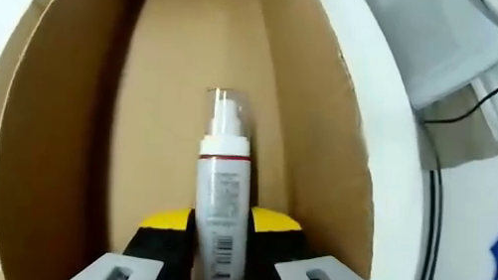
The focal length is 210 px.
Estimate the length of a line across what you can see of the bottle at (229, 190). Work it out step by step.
Physical size ≈ 2.6 cm
Edge pixels: (197, 189), (249, 191)
Apparent size = √((249 - 197)² + (191 - 189)²) = 52 px
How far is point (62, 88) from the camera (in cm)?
10.6
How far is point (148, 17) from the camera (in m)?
0.188
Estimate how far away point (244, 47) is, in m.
0.176
